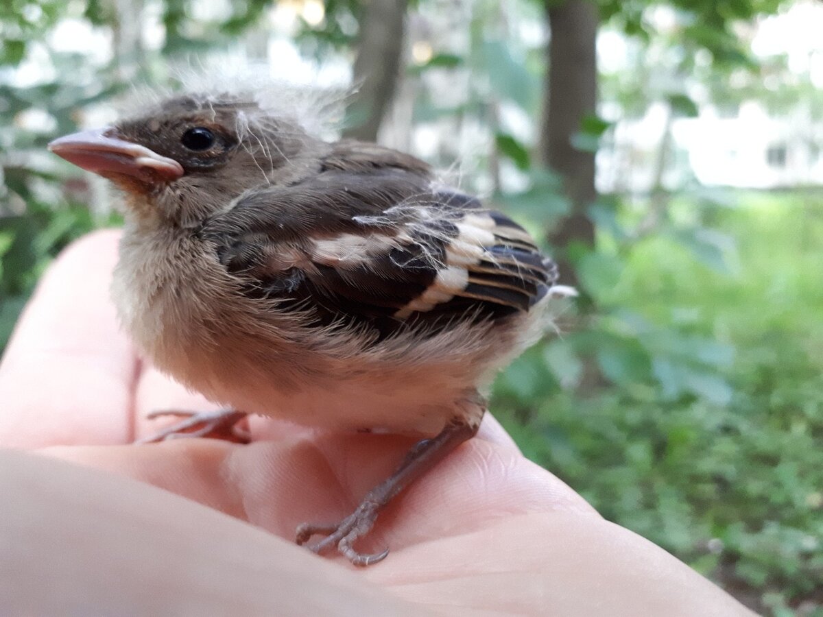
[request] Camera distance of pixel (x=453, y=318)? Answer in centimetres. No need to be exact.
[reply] 13
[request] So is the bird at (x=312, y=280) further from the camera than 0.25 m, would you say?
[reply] No.
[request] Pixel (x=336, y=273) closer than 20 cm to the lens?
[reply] Yes.
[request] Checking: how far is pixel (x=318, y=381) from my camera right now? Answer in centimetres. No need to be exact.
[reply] 12
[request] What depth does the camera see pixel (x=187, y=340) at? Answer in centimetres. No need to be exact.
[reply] 12
